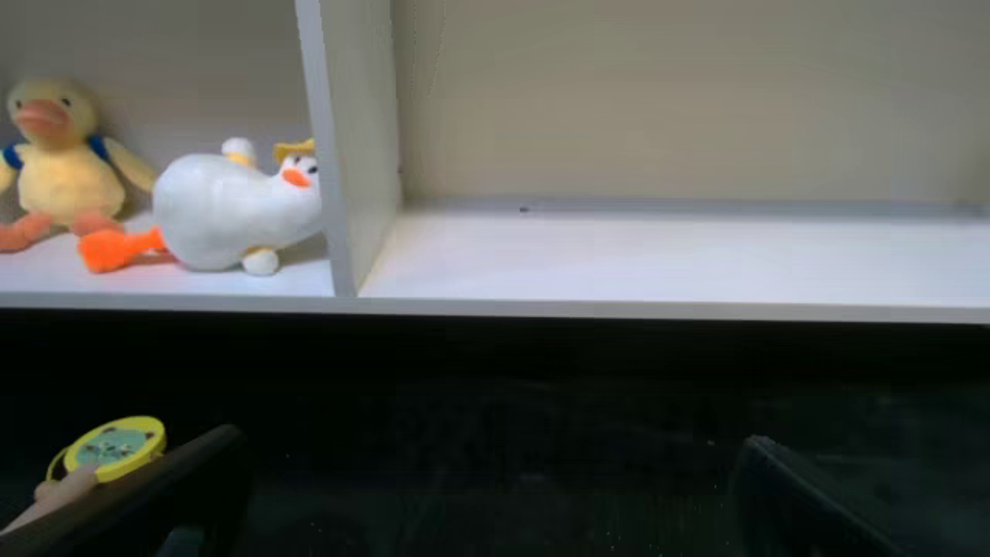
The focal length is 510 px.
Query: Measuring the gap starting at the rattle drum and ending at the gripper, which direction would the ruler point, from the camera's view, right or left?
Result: right
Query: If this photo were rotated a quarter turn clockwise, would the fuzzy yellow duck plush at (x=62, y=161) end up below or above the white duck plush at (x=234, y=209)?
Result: above
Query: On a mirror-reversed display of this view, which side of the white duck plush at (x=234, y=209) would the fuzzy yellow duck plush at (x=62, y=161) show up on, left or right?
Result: right
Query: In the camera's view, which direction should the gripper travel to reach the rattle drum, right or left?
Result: left
